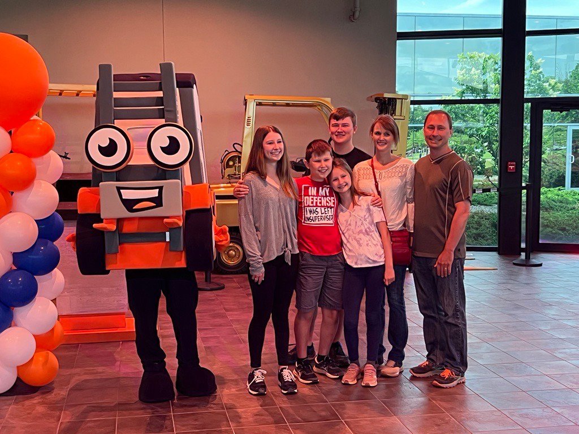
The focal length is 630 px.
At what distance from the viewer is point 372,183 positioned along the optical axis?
337cm

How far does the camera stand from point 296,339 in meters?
3.47

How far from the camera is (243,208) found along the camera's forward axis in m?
3.13

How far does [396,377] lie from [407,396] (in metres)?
0.28

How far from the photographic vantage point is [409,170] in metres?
3.38

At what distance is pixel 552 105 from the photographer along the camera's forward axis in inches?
322

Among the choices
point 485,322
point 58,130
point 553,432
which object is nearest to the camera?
point 553,432

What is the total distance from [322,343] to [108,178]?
150 centimetres

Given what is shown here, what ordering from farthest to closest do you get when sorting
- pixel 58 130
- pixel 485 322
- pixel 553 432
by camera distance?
pixel 58 130
pixel 485 322
pixel 553 432

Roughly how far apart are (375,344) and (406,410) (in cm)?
47

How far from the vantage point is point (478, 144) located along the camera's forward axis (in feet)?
27.5

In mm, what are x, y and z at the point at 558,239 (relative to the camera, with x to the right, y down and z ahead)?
(3608, 299, 8406)

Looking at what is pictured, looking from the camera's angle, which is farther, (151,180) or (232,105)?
(232,105)

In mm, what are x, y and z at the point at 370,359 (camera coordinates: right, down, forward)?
(444, 778, 3436)

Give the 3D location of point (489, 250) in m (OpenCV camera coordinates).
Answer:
(2.68, 0.44, 8.39)

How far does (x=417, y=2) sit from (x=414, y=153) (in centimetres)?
199

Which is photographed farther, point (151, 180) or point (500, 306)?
point (500, 306)

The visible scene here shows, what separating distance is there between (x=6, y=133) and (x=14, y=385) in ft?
4.43

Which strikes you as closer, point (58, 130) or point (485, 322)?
point (485, 322)

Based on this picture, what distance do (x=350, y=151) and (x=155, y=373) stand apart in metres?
1.60

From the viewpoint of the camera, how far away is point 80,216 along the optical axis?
2.91m

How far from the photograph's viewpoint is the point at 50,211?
323 cm

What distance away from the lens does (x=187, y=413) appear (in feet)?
9.80
